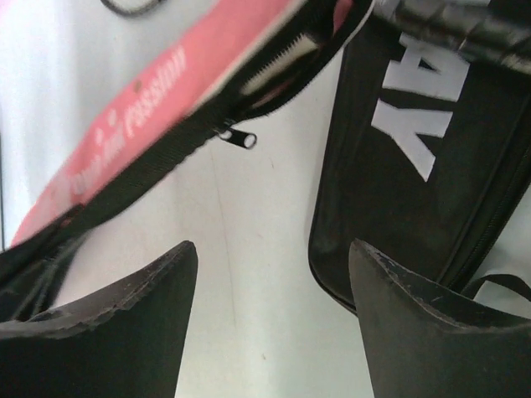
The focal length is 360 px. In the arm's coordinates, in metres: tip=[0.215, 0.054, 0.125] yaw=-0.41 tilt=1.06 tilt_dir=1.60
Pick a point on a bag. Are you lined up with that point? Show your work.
Bag: pixel (446, 125)
Where the gripper would land, going straight down: (376, 231)
Gap right in the picture ~ 0.043 m
Gap up in the picture ~ 0.064 m
Picture right, in the arm's axes = (cos(yaw), sin(yaw)) = (cos(-0.41), sin(-0.41)) = (0.917, -0.399)
Picture up, in the arm's axes = (-sin(yaw), cos(yaw)) = (0.399, 0.917)
Move = gap right * picture right + gap up * picture up = 0.043 * (0.917, -0.399) + 0.064 * (0.399, 0.917) = (0.065, 0.042) m
New position = tip + move = (0.215, 0.054) + (0.065, 0.042) = (0.280, 0.096) m
Distance to move = sqrt(0.065**2 + 0.042**2) = 0.077 m
Lined up (within 0.02 m)? 0.077 >= 0.02, so no
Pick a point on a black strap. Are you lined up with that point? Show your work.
Black strap: pixel (506, 280)
Where the gripper would land, going straight down: (376, 231)
Gap right in the picture ~ 0.072 m
Gap up in the picture ~ -0.027 m
Picture right, in the arm's axes = (cos(yaw), sin(yaw)) = (cos(-0.41), sin(-0.41)) = (0.917, -0.399)
Picture up, in the arm's axes = (-sin(yaw), cos(yaw)) = (0.399, 0.917)
Move = gap right * picture right + gap up * picture up = 0.072 * (0.917, -0.399) + (-0.027) * (0.399, 0.917) = (0.055, -0.053) m
New position = tip + move = (0.215, 0.054) + (0.055, -0.053) = (0.270, 0.001) m
Distance to move = sqrt(0.055**2 + (-0.053)**2) = 0.076 m
Lined up (within 0.02 m)? 0.076 >= 0.02, so no
